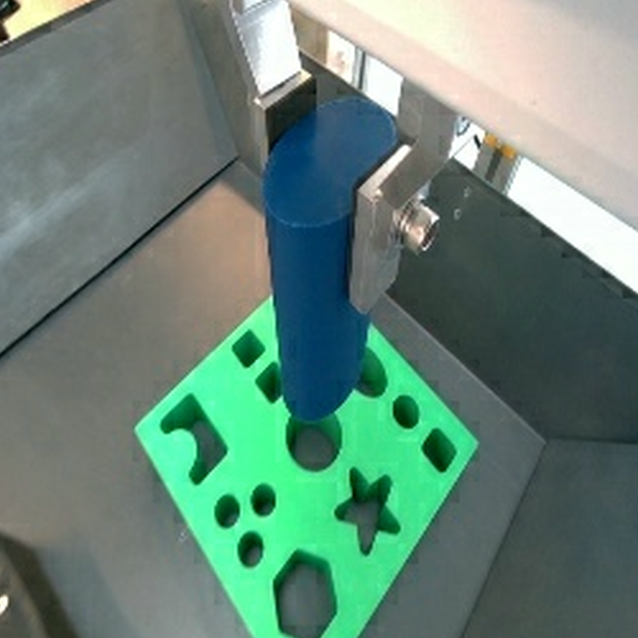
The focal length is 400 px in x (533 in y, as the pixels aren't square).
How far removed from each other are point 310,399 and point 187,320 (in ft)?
1.112

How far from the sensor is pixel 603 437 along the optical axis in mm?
395

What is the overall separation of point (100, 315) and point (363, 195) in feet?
1.498

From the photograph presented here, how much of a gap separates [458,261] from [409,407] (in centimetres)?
13.1

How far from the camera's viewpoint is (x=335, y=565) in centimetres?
32.6

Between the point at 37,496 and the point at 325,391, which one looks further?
the point at 37,496

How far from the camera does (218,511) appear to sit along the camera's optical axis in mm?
348

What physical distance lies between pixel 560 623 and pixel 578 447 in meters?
0.142

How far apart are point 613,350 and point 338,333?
33.6 centimetres

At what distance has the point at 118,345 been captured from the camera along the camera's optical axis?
1.493 feet

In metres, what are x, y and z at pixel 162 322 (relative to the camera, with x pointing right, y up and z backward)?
(-0.188, -0.003, -0.471)

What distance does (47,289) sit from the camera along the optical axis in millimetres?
461

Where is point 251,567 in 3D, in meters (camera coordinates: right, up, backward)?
(-0.061, -0.169, -0.356)

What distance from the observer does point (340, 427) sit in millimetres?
378

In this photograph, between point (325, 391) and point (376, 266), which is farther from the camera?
point (325, 391)

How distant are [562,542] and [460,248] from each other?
0.742 ft

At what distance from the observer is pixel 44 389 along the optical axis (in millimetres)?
427

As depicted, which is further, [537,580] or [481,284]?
[481,284]

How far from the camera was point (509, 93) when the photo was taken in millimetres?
67

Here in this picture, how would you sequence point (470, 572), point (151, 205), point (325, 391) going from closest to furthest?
point (325, 391) → point (470, 572) → point (151, 205)

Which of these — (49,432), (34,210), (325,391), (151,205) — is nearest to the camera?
(325,391)

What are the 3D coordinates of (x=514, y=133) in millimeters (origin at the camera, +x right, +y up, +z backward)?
(34, 24, -70)

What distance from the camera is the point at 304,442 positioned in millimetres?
417
